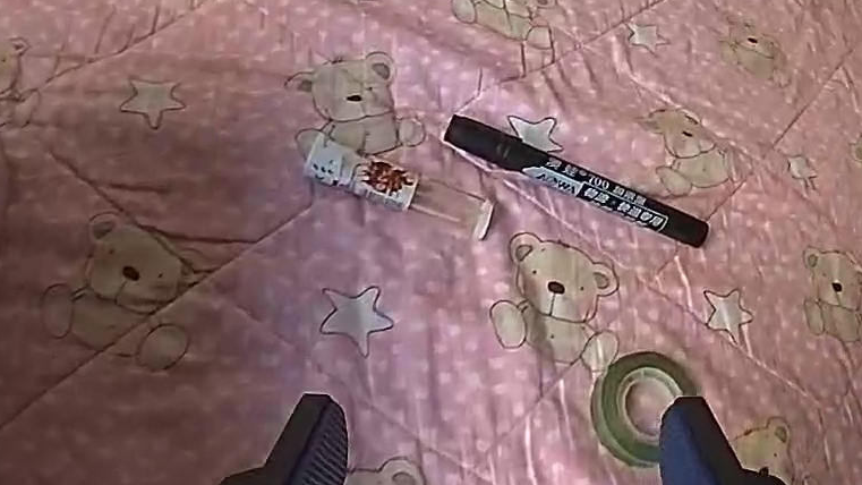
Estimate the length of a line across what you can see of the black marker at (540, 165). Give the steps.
Actual size ≈ 13.2 cm
Opposite edges: (448, 127), (707, 235)
Size in pixels = √((707 − 448)² + (235 − 127)²) = 281 px
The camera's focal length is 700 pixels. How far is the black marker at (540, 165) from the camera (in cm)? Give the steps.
Distance from the camera = focal length × actual size / size in pixels = 700 × 13.2 / 281 = 32.9 cm
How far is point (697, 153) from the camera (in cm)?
35.6
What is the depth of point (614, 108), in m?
0.353
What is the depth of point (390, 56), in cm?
31.2
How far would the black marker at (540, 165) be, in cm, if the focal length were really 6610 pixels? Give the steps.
Distance from the camera = focal length × actual size / size in pixels = 6610 × 13.2 / 281 = 310.5 cm
